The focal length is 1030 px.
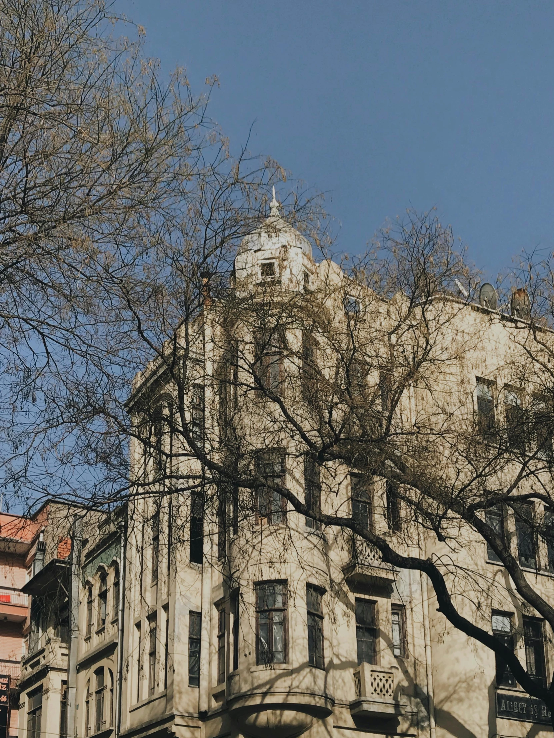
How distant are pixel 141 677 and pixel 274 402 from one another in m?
14.6

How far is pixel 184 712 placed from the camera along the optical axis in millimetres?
24484

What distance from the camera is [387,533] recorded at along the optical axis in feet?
59.9

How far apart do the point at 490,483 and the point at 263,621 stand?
20.1 feet

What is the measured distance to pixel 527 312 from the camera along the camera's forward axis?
17.7 m

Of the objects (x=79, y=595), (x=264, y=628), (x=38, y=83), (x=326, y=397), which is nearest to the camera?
(x=38, y=83)

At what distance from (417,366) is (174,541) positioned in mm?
4414

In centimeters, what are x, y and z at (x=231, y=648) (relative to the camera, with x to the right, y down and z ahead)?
(-108, 661, 2425)

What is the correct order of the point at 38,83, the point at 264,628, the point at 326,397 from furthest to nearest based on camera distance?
the point at 264,628, the point at 326,397, the point at 38,83

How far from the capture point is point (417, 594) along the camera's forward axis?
2553 centimetres

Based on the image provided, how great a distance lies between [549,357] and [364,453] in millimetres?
4974

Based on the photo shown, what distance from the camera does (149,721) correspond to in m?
25.4

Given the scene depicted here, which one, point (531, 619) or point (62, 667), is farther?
point (62, 667)

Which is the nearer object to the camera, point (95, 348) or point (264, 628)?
point (95, 348)

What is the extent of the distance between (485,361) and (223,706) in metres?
9.93

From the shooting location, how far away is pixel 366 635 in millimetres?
24938

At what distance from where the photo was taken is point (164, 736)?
2472 centimetres

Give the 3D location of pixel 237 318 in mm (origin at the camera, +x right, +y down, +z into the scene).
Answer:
(-554, -713, 14398)

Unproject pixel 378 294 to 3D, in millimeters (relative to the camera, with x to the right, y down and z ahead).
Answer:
(1633, -1202, 16562)

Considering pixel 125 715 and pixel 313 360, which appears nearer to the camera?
pixel 313 360

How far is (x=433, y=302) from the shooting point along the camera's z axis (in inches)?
682

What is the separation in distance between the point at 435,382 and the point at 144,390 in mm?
7254

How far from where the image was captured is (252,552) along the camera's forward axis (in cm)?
2220
